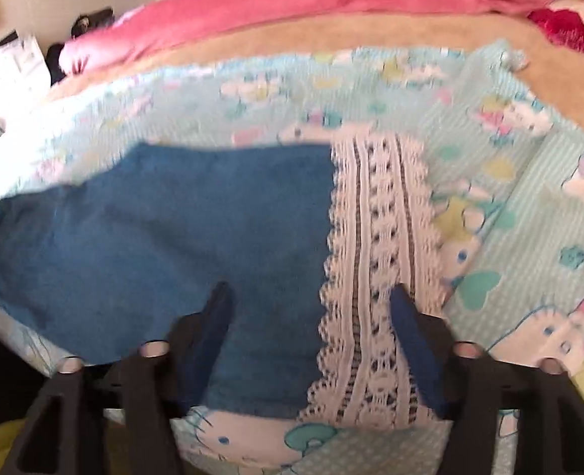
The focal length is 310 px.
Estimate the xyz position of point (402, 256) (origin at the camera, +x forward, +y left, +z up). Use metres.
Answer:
(0.170, -0.063, -0.012)

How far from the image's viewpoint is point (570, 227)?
0.163 meters

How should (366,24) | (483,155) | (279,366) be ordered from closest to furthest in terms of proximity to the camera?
(279,366) < (483,155) < (366,24)

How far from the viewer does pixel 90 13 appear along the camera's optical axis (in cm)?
165.2

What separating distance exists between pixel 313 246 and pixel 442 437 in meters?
0.139

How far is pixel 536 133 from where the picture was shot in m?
0.241

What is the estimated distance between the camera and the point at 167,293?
7.69 inches

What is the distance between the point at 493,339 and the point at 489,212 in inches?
3.75

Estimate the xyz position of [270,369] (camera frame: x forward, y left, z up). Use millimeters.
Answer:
(157, 13, -72)

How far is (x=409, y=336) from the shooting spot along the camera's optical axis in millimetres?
93

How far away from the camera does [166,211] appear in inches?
9.67

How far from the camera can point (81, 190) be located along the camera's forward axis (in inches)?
11.79

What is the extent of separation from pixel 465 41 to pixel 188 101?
20.31 inches

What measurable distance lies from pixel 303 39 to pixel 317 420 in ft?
1.964

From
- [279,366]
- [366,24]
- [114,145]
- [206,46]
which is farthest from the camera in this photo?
[206,46]

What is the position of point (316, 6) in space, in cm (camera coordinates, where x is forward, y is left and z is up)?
(62.4, -5.4, 58.6)

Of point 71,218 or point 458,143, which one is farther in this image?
point 71,218

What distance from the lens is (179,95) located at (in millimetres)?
429

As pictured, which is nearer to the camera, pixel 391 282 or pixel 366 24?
pixel 391 282

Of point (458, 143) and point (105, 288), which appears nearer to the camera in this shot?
point (105, 288)

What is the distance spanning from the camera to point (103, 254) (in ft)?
0.754

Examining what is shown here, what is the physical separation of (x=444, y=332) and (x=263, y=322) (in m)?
0.111

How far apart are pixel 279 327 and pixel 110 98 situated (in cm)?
62.8
